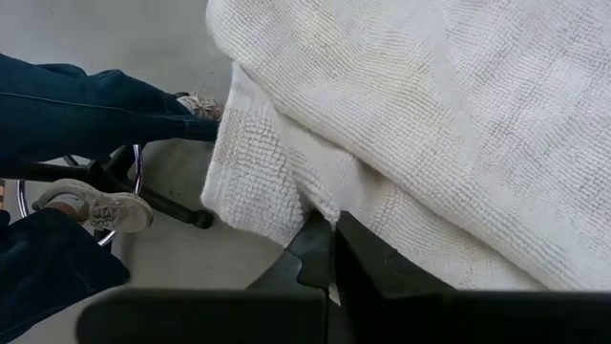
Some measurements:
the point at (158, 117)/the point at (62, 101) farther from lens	the point at (158, 117)
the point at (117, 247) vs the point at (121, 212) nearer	the point at (121, 212)
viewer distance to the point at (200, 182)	1.01 m
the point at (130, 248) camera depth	1.06 m
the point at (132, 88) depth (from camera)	0.63 m
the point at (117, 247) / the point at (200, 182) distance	0.40 m
